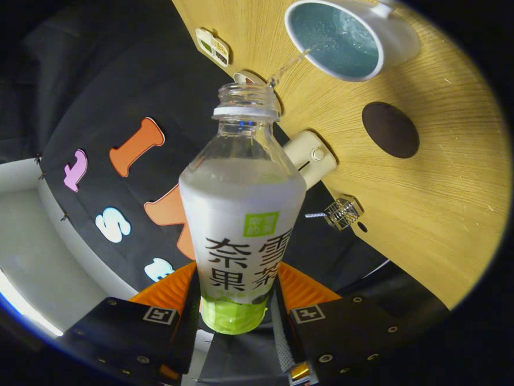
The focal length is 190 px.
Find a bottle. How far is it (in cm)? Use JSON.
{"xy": [242, 185], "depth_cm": 7.0}
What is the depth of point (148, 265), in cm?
89.6
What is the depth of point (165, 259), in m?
0.858
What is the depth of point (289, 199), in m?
0.073
